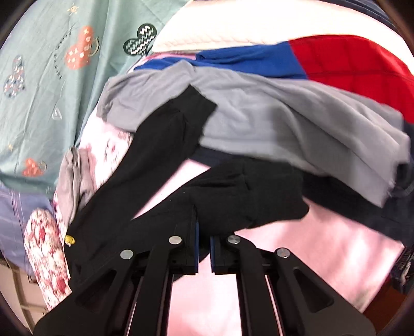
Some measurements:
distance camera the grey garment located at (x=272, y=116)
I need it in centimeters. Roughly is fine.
Maybe 18 centimeters.
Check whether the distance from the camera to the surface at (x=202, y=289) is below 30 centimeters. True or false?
true
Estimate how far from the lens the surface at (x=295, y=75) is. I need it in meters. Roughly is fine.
Close to 0.18 meters.
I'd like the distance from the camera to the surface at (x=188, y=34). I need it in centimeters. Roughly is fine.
Roughly 28 centimeters.
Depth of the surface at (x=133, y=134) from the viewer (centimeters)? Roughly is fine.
I'd estimate 36 centimeters.
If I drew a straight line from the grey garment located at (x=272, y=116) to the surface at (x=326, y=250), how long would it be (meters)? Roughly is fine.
Around 0.17 meters, point to point.
